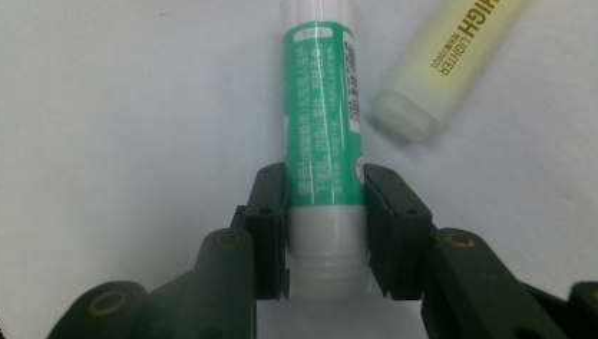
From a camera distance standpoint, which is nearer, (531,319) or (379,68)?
(531,319)

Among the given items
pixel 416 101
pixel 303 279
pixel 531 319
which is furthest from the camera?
pixel 416 101

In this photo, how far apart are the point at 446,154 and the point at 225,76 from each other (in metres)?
0.089

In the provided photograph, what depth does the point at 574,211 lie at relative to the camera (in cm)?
11.5

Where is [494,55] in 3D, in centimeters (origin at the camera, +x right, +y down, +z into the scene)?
(7.7, -4.5, 12.3)

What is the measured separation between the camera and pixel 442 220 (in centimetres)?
11.3

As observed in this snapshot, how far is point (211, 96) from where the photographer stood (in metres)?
0.119

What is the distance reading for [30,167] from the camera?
115 millimetres

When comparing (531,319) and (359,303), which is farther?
(359,303)

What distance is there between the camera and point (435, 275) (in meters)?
0.064

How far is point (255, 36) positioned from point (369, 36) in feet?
0.147

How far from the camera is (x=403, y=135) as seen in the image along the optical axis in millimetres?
118

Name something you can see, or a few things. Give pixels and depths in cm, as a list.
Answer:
- yellow highlighter (443, 62): 10.7 cm
- green-and-white glue stick (323, 161): 8.2 cm

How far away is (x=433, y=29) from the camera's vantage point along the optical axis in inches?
4.41

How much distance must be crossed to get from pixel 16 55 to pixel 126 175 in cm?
6.7

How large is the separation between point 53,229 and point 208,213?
0.057 meters

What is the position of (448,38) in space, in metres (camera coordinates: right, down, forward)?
(0.052, -0.046, 0.109)

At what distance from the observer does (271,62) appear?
121mm
